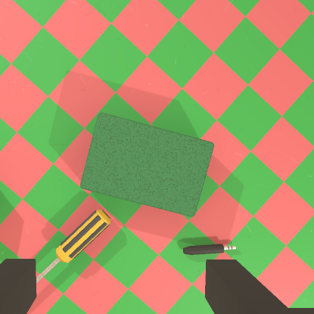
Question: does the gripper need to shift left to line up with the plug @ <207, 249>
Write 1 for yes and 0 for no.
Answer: 0

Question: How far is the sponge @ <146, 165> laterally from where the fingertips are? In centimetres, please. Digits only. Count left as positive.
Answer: -2

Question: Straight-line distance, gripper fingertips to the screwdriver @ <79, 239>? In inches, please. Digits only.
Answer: 6

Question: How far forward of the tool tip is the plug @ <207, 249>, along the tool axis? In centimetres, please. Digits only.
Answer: 17

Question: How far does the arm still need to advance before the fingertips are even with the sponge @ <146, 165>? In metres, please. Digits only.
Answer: 0.15

